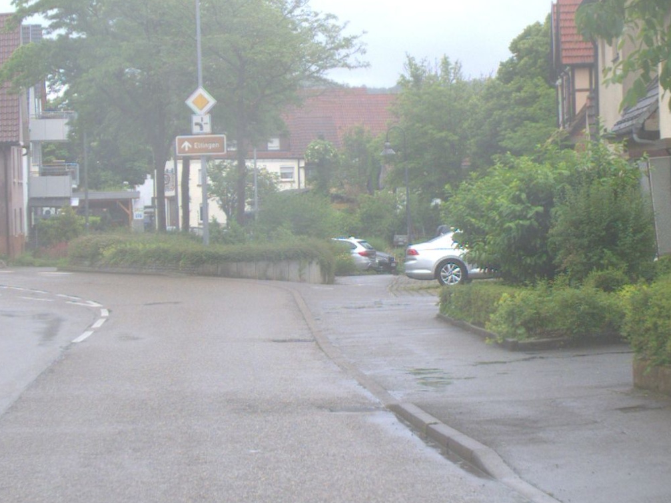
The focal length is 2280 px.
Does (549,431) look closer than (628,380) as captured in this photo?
Yes

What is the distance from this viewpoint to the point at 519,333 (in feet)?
85.9

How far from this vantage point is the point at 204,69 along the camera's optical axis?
6374cm

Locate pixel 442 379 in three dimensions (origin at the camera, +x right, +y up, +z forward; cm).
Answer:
(106, -125, 2258)

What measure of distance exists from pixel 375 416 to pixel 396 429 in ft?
5.09

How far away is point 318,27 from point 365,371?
123ft

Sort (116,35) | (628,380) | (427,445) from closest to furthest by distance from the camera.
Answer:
(427,445) < (628,380) < (116,35)

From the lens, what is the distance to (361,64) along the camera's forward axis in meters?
60.7

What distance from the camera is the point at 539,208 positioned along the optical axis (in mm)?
29276

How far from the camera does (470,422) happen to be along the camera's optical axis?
56.2 ft

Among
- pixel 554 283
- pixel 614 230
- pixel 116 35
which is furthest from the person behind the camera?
pixel 116 35

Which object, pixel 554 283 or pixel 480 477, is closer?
pixel 480 477

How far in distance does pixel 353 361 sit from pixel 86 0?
132 ft

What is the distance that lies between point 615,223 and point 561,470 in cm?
1438

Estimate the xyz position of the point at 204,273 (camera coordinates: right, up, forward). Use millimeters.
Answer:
(-3370, -568, 58590)

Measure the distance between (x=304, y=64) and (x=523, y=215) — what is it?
3172cm

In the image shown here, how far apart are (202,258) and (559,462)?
45.2m

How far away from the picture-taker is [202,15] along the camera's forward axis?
66101 millimetres

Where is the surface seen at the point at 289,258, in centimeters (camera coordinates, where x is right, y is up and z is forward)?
(-118, -19, 5891)

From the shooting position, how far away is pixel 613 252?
91.9 feet

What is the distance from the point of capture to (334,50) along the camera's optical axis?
60.3 m

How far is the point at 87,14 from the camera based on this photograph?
2565 inches
